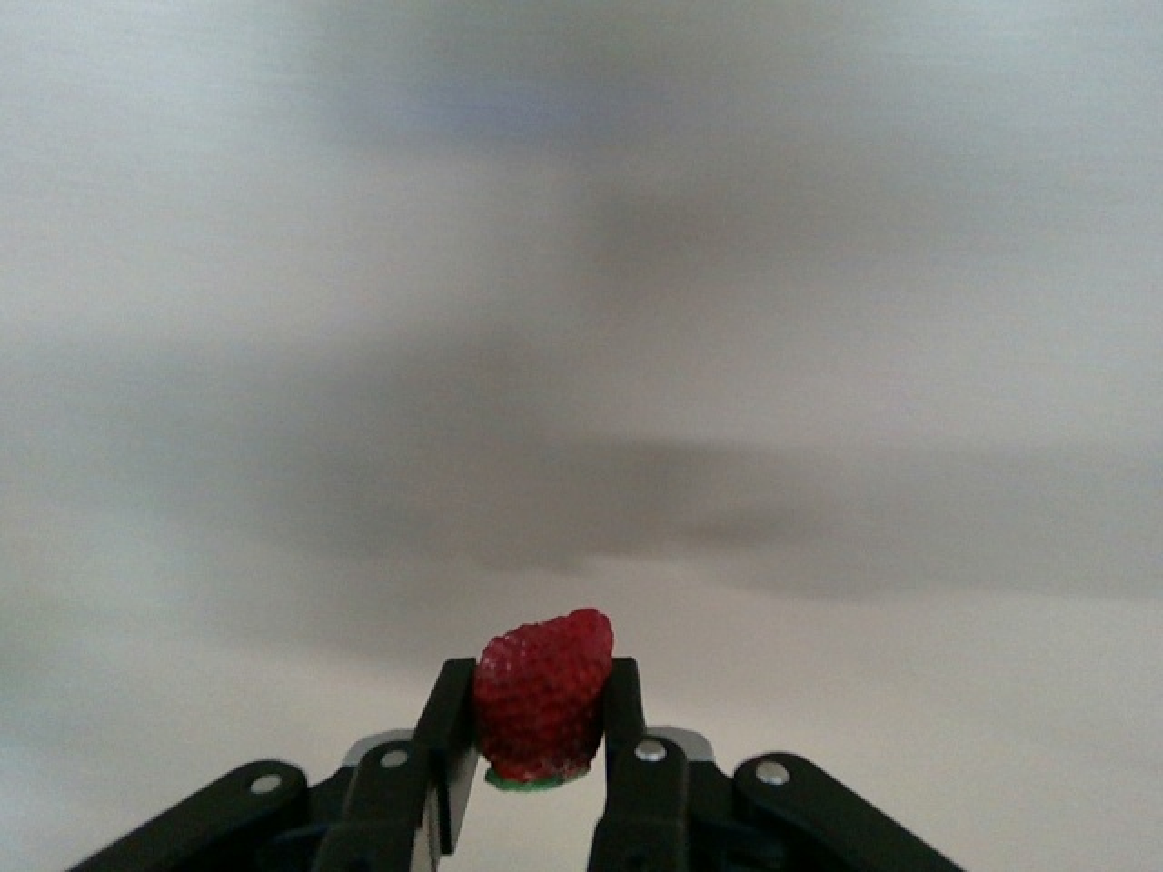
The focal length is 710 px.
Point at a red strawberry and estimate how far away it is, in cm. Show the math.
Position in the image: (538, 680)
Opposite edges: (540, 623), (552, 782)
Span in the image = √((552 − 540)² + (782 − 623)²) = 159 px
True span ≈ 3.1 cm
Depth = focal length × true span / span in the image = 710 × 3.1 / 159 = 13.8 cm
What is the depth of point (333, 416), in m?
0.215
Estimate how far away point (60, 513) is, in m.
0.272
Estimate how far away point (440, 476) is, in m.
0.218
